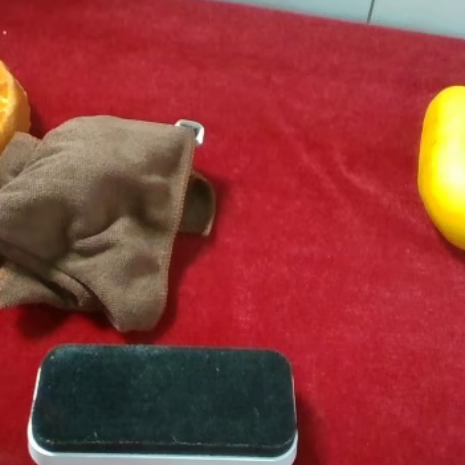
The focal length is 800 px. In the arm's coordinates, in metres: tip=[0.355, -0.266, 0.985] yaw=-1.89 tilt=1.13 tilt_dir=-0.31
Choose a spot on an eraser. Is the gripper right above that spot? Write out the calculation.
Eraser: at (164, 408)
Going straight down, the gripper lands: below the picture
Offset right in the picture ~ -0.027 m
Offset up in the picture ~ 0.115 m
Picture right, in the arm's axes = (cos(yaw), sin(yaw)) = (cos(-1.89), sin(-1.89)) = (-0.314, -0.949)
Picture up, in the arm's axes = (-sin(yaw), cos(yaw)) = (0.949, -0.314)
Move = offset right * picture right + offset up * picture up = -0.027 * (-0.314, -0.949) + 0.115 * (0.949, -0.314) = (0.118, -0.010) m
New position = tip + move = (0.355, -0.266) + (0.118, -0.010) = (0.473, -0.276) m
Distance to move = sqrt(0.118**2 + (-0.010)**2) = 0.118 m
Lined up (within 0.02 m)? 0.118 >= 0.02, so no
